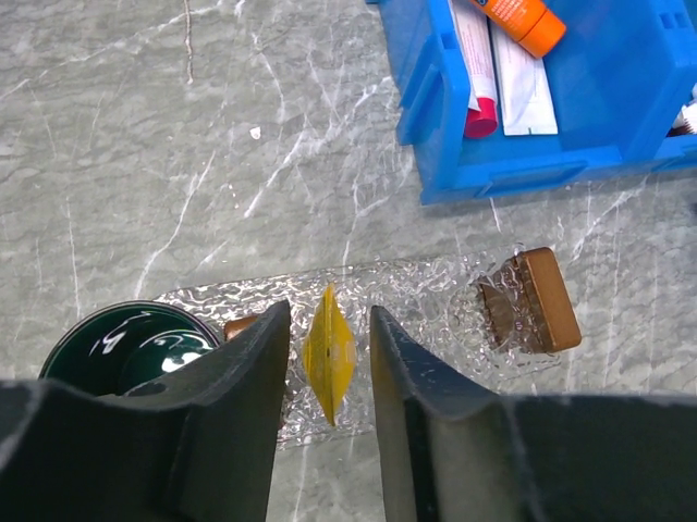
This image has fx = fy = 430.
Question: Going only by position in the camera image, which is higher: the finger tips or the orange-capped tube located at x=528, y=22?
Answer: The orange-capped tube located at x=528, y=22 is higher in the camera image.

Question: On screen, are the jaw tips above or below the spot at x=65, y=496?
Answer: The jaw tips appear above the spot at x=65, y=496 in the photo.

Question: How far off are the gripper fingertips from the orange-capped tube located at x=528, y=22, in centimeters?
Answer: Something like 30.2 centimeters.

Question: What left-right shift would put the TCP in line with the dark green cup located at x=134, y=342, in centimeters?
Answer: 12.5 centimeters to the left or so.

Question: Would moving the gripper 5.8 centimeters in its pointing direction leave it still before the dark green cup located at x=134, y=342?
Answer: No.

